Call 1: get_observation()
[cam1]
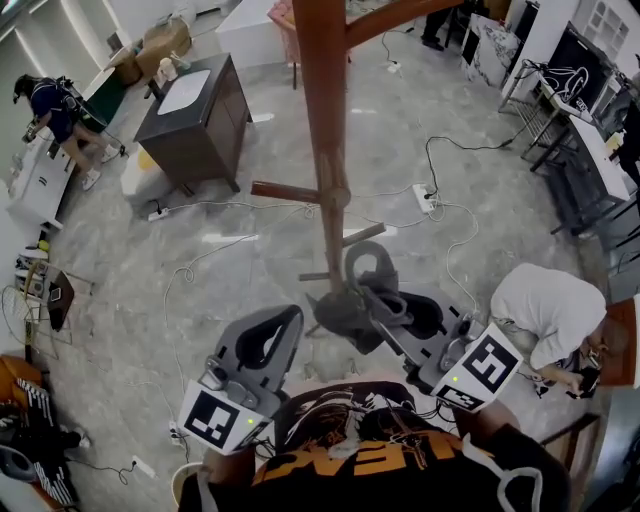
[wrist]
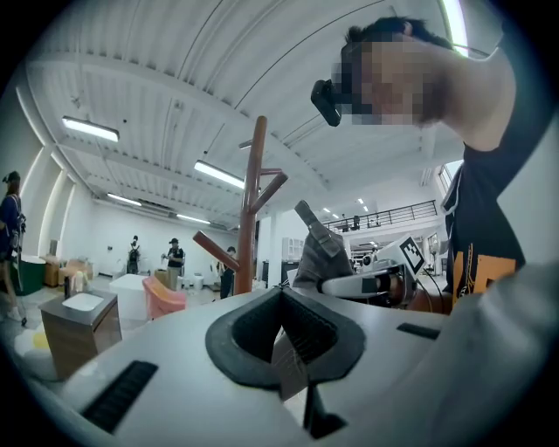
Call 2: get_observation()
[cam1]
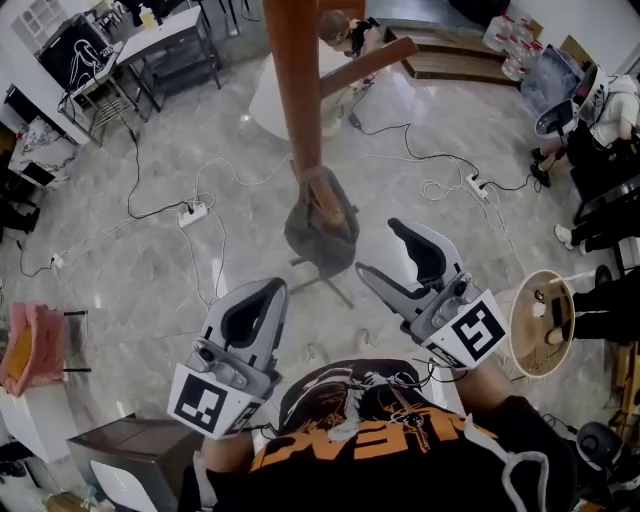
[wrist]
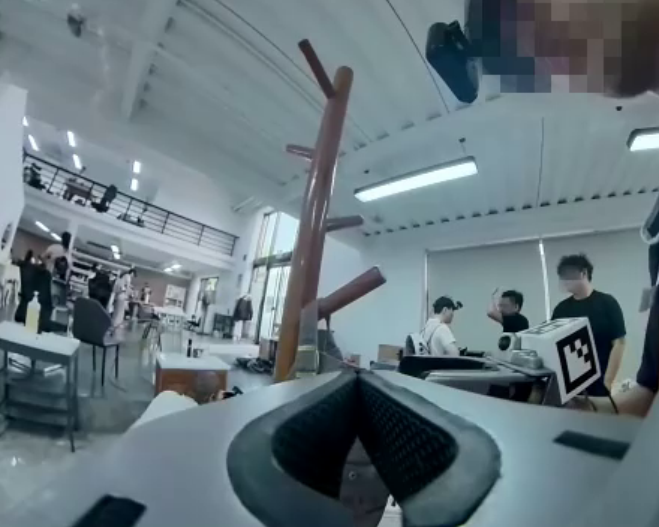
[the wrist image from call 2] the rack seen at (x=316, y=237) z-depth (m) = 0.25
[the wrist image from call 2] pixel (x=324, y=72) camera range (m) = 0.28
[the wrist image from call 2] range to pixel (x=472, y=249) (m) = 3.00
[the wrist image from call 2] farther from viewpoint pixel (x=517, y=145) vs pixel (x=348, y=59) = pixel (x=517, y=145)
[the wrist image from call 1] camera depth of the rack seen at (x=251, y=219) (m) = 0.25
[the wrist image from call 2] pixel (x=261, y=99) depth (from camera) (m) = 1.66
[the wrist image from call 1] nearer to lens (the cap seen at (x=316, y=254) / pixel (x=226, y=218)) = cap seen at (x=316, y=254)
